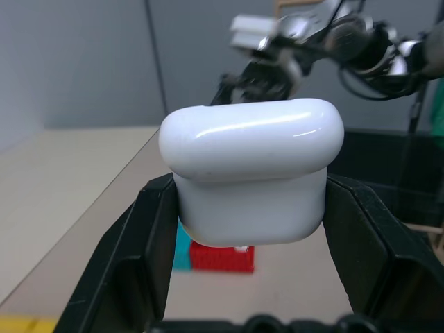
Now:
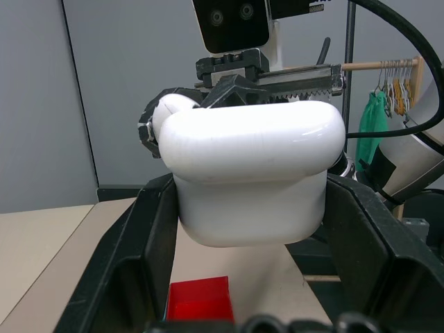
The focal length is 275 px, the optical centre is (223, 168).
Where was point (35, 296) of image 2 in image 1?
[122, 172]
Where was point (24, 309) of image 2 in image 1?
[115, 178]
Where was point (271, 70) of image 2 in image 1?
moved
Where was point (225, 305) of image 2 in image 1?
hidden
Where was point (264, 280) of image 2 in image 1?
hidden
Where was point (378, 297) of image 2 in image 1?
on the gripper
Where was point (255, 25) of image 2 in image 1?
out of view
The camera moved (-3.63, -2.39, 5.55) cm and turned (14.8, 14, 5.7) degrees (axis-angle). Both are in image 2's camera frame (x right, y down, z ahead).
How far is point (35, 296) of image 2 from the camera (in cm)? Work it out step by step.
In image 1: (122, 172)
Lens distortion: too large to triangulate
Depth ≈ 37.1 cm
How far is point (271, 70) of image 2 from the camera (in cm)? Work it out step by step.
In image 1: it moved, so can't triangulate
Depth ≈ 16.7 cm
